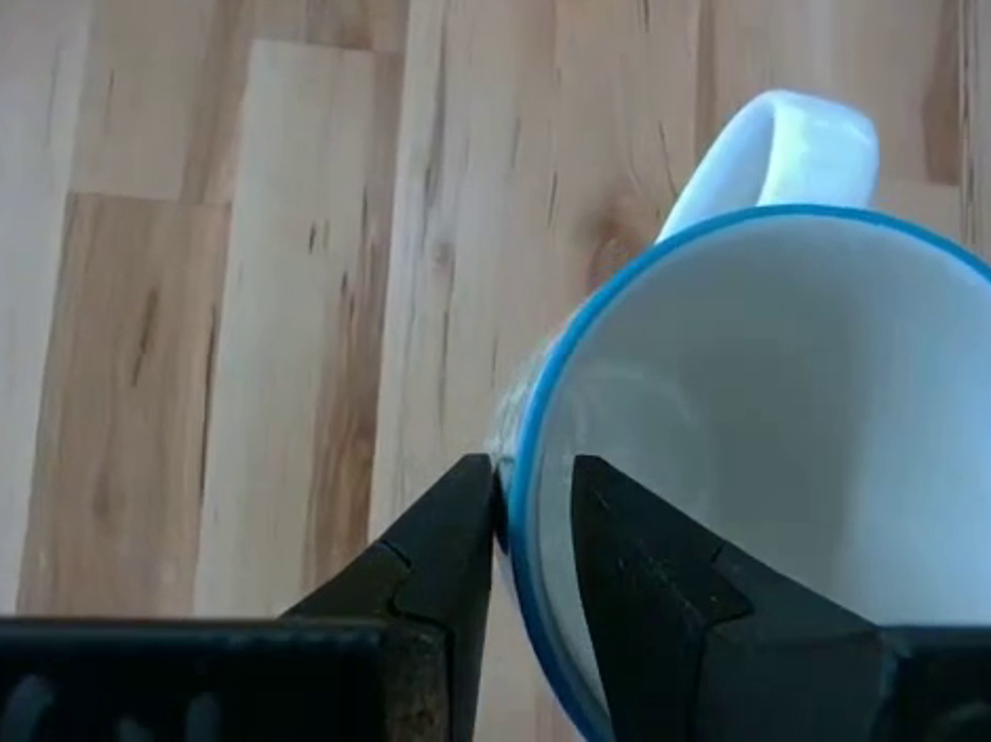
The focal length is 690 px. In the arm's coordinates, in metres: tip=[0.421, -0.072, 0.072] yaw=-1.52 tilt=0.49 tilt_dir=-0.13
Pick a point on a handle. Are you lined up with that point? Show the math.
Handle: at (795, 148)
Spot straight below the gripper: (488, 477)
Gap right in the picture ≈ 0.040 m
Gap up in the picture ≈ 0.053 m
Picture right, in the arm's axes = (cos(yaw), sin(yaw)) = (cos(-1.52), sin(-1.52)) = (0.051, -0.999)
Picture up, in the arm's axes = (-sin(yaw), cos(yaw)) = (0.999, 0.051)
Move = gap right × picture right + gap up × picture up = 0.040 × (0.051, -0.999) + 0.053 × (0.999, 0.051) = (0.055, -0.037) m
New position = tip + move = (0.421, -0.072) + (0.055, -0.037) = (0.476, -0.109) m
Distance to move = √(0.055² + (-0.037)²) = 0.066 m
Lined up (within 0.02 m)? 0.066 ≥ 0.02, so no
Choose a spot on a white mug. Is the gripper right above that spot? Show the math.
White mug: at (899, 403)
Spot straight below the gripper: (488, 477)
Gap right in the picture ≈ 0.060 m
Gap up in the picture ≈ 0.013 m
Picture right, in the arm's axes = (cos(yaw), sin(yaw)) = (cos(-1.52), sin(-1.52)) = (0.051, -0.999)
Picture up, in the arm's axes = (-sin(yaw), cos(yaw)) = (0.999, 0.051)
Move = gap right × picture right + gap up × picture up = 0.060 × (0.051, -0.999) + 0.013 × (0.999, 0.051) = (0.016, -0.059) m
New position = tip + move = (0.421, -0.072) + (0.016, -0.059) = (0.437, -0.131) m
Distance to move = √(0.016² + (-0.059)²) = 0.061 m
Lined up (within 0.02 m)? 0.061 ≥ 0.02, so no
